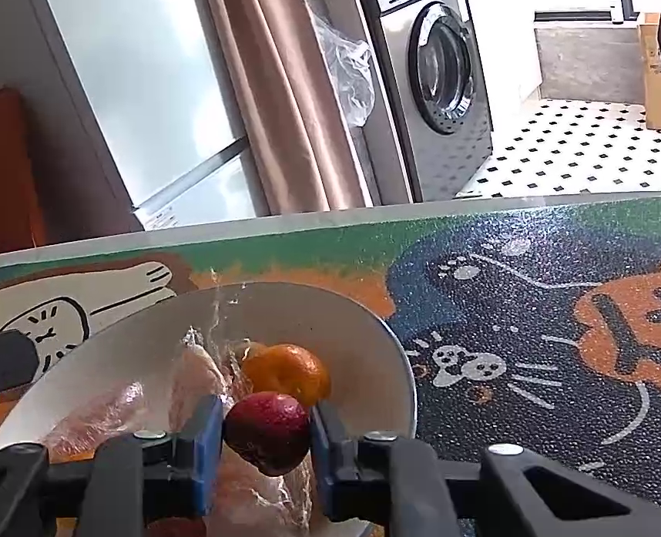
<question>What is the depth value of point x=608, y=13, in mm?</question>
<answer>2178 millimetres.</answer>
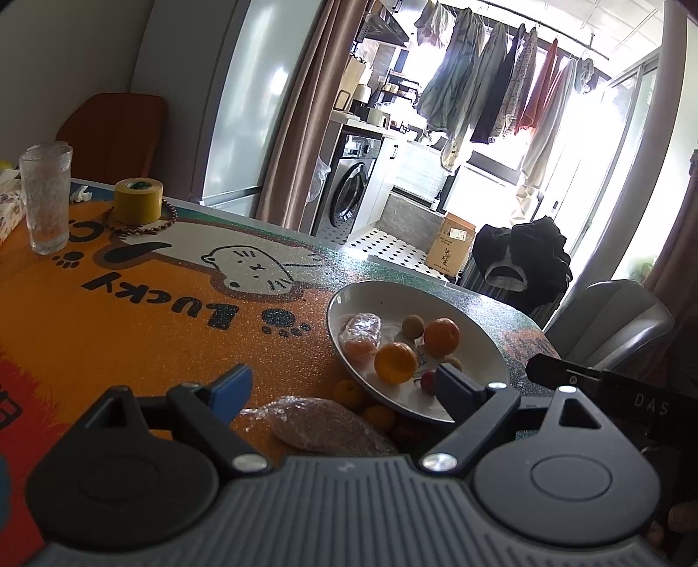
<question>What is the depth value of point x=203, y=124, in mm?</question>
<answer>800 millimetres.</answer>
